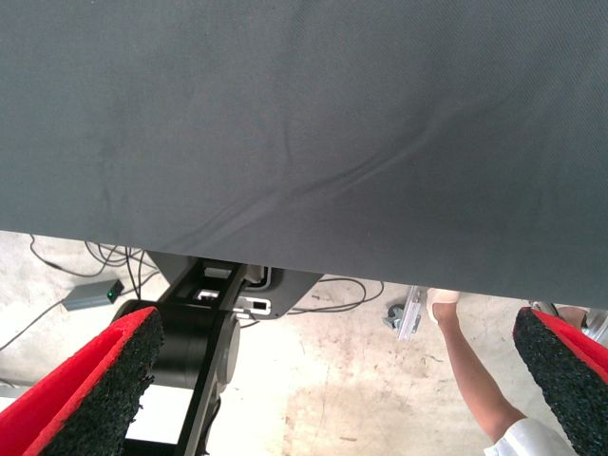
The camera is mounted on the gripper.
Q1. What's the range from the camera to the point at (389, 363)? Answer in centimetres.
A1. 164.3 cm

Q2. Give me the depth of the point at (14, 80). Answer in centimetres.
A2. 20.1 cm

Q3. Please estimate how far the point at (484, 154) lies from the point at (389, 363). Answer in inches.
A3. 62.4 in

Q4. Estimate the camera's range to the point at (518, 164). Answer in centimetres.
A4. 21.4 cm

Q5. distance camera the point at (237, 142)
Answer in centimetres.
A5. 21.6 cm

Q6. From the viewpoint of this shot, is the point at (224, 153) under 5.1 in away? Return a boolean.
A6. False

